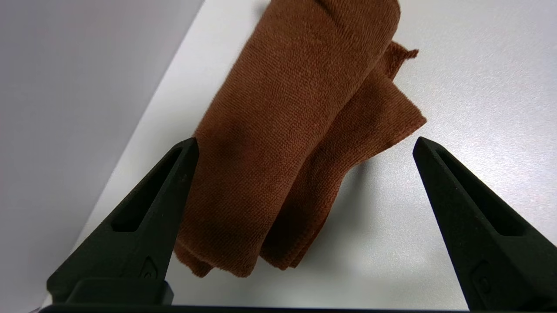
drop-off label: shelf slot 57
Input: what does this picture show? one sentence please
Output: a folded brown cloth lies on a white surface, with two black gripper fingers at the left and right edges of the view.
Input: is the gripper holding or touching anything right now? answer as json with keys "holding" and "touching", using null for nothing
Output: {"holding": null, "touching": null}
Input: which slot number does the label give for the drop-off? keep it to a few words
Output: slot 57
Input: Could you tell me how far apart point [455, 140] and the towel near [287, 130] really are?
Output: A string stretched from point [455, 140] to the towel near [287, 130] would measure 10.6 centimetres.
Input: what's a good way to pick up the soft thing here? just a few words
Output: pinch a fold and lift gently
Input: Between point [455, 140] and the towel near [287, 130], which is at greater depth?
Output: Of the pair point [455, 140] and the towel near [287, 130], the one farther out is point [455, 140].
